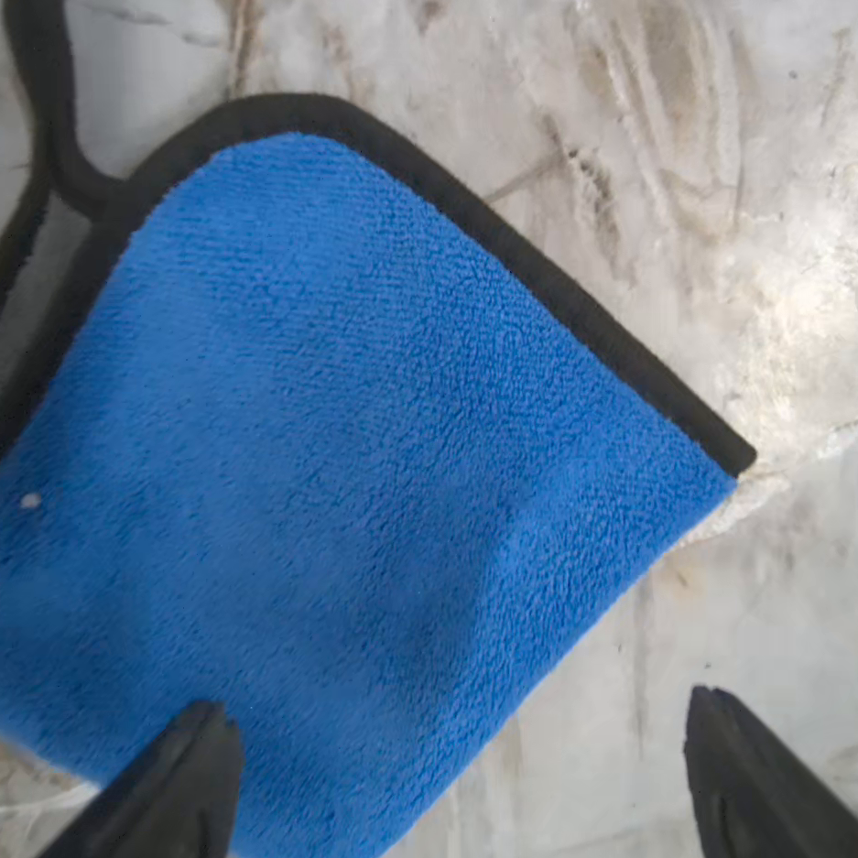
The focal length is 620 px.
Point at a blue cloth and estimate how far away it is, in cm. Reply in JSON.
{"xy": [348, 475], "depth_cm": 14.4}
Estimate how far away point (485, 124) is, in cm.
14.3
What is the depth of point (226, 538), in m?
0.148
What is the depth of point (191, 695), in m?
0.155
